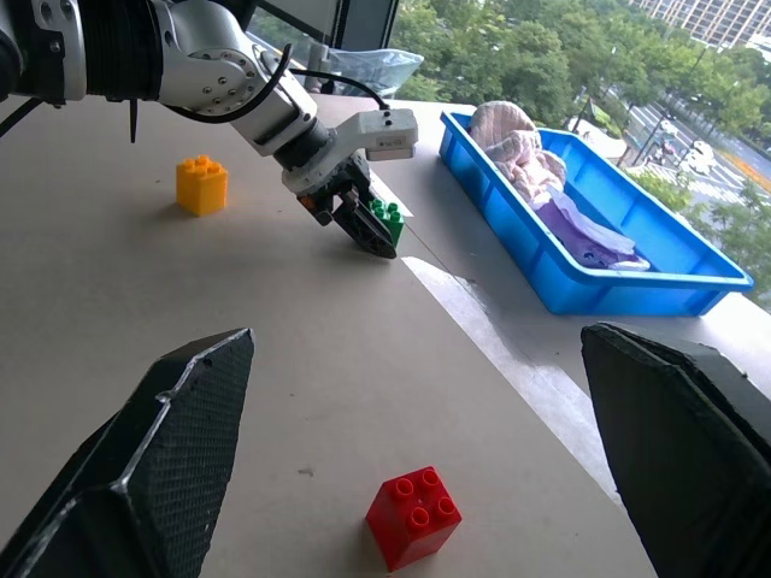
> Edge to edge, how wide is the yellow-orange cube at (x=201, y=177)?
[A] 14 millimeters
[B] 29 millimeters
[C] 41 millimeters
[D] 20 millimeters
C
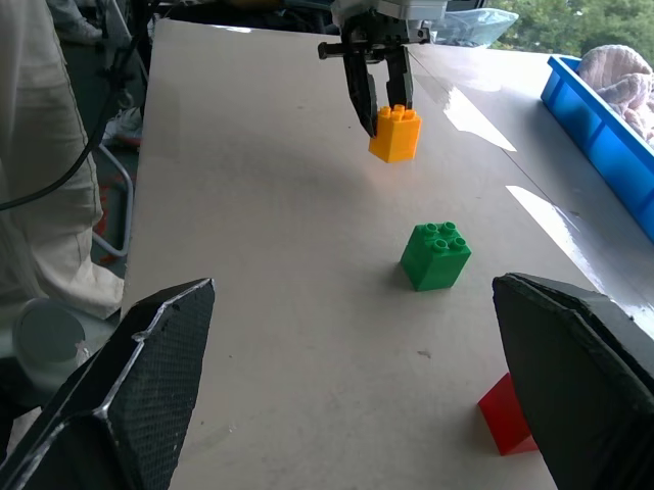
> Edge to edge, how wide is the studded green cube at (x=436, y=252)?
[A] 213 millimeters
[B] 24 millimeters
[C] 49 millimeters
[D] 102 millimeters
C
